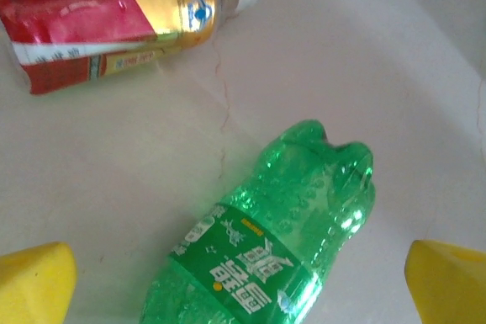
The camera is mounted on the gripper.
Move the end effector until it points at the red-and-gold bottle at (100, 10) — how far in each direction, sideways and vertical? Answer: Left by 54 millimeters / up by 60 millimeters.
Is the green bottle at (276, 254) sitting left or right of the fingertips? Answer: Right.
How far in front of the end effector tip, along its axis, is the green bottle at (276, 254)? Answer: About 23 millimeters.
Forward distance along the approach axis, fingertips to the red-and-gold bottle at (100, 10)? Answer: About 67 millimeters.
